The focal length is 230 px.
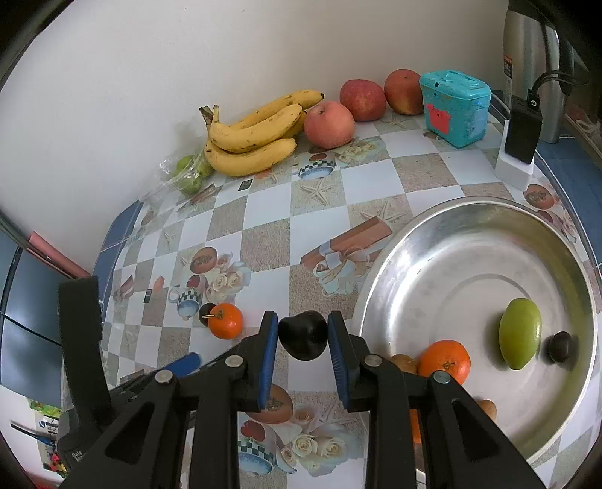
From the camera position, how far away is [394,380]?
0.065m

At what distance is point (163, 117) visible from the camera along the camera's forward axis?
36.6cm

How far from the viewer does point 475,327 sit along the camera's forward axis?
0.461 feet

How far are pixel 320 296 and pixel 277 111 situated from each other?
11.31 inches

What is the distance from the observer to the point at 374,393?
66 mm

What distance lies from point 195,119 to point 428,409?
540 mm

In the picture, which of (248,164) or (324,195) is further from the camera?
(248,164)

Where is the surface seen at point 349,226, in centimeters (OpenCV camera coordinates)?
(5.0, -3.3, 22.9)

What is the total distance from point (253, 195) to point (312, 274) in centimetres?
15.7

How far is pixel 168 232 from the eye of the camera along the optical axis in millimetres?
363

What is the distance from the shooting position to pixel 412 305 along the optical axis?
0.170 metres

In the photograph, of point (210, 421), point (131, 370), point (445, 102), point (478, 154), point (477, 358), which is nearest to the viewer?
point (210, 421)

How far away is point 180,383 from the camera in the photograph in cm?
6.8

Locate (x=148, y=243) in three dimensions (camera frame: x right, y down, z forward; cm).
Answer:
(-29.2, -2.9, 37.8)

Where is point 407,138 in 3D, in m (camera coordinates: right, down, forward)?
(0.145, -0.162, 0.257)

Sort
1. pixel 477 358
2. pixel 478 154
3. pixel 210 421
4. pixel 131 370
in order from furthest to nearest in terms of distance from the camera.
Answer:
pixel 131 370, pixel 478 154, pixel 477 358, pixel 210 421

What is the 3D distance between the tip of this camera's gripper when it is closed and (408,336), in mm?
94

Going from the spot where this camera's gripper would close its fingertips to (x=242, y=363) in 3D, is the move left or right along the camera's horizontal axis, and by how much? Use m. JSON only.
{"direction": "left", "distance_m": 0.022}

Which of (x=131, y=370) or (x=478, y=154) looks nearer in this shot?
(x=478, y=154)

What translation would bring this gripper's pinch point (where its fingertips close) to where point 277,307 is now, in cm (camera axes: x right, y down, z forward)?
(-2.3, 1.1, 9.1)

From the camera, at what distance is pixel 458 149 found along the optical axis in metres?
0.220

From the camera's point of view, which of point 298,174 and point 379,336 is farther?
point 298,174

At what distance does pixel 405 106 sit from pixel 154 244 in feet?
1.592

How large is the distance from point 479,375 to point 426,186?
0.194 m

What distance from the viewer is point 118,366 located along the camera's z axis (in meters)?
0.275

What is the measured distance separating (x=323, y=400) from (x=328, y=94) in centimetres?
44.9

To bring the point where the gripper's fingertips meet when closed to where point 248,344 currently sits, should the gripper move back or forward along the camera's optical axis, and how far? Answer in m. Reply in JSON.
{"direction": "back", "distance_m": 0.036}
